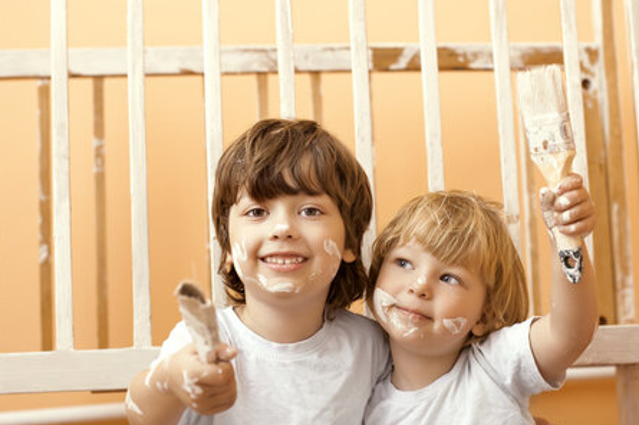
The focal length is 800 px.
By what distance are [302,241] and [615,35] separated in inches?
42.4

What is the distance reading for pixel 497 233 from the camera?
948 millimetres

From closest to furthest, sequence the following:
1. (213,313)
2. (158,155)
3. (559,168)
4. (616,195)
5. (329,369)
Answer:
1. (213,313)
2. (559,168)
3. (329,369)
4. (616,195)
5. (158,155)

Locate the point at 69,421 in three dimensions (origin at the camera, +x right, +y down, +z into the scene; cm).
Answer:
(-54, 45, 174)

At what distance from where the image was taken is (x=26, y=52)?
5.27ft

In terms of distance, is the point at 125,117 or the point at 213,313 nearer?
the point at 213,313

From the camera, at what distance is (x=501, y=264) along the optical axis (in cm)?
94

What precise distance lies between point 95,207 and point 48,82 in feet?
0.90

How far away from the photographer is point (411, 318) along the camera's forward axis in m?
0.90

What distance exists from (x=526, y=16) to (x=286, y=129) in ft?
3.81

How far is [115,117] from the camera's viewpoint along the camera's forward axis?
1.86 metres

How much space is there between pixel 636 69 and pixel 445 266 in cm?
46

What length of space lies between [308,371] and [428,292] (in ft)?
0.54

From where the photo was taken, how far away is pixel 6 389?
3.38ft

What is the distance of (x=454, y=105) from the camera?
1887mm

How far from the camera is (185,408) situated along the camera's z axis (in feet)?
2.74

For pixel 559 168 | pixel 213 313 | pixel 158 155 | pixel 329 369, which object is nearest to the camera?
pixel 213 313

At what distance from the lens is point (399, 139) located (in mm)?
1865

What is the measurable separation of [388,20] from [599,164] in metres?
0.62

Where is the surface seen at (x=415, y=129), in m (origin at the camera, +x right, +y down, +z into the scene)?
(0.22, -0.19, 1.88)

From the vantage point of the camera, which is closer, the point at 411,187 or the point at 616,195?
the point at 616,195

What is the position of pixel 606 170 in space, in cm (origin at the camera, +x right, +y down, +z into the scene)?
(56, -8, 157)

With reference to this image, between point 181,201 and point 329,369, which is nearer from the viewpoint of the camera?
point 329,369
